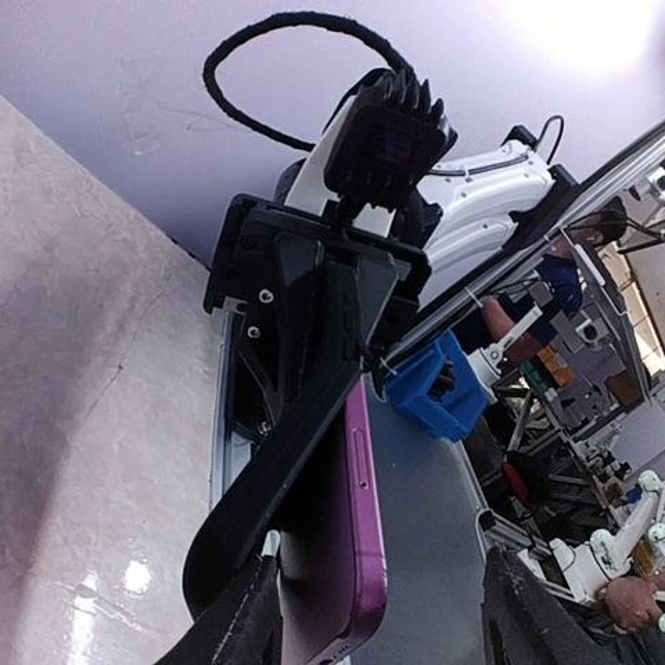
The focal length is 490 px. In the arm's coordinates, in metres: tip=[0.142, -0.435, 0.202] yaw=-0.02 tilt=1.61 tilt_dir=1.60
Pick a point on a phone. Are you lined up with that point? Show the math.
Phone: pixel (334, 575)
Going straight down, the gripper lands at: (370, 580)
Offset right in the image ≈ -0.002 m
Offset up in the image ≈ 0.005 m
Image right, in the arm's axes = (cos(yaw), sin(yaw)) = (cos(-0.02), sin(-0.02)) = (1.000, -0.020)
Image up, in the arm's axes = (-sin(yaw), cos(yaw)) = (0.020, 1.000)
Move = offset right * image right + offset up * image up = -0.002 * (1.000, -0.020) + 0.005 * (0.020, 1.000) = (-0.002, 0.005) m
Target = tip + move = (0.142, -0.435) + (-0.002, 0.005) = (0.140, -0.430) m
Length of the move = sqrt((-0.002)^2 + 0.005^2) = 0.005 m
Lined up (within 0.02 m)? 0.005 < 0.02, so yes
